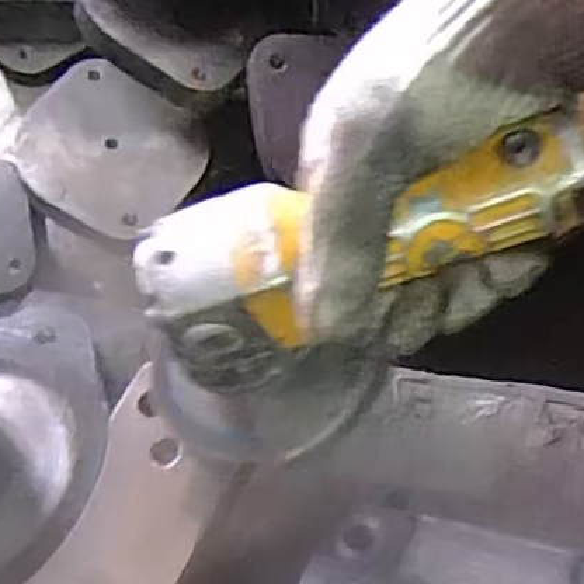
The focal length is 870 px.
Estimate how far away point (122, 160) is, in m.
0.632
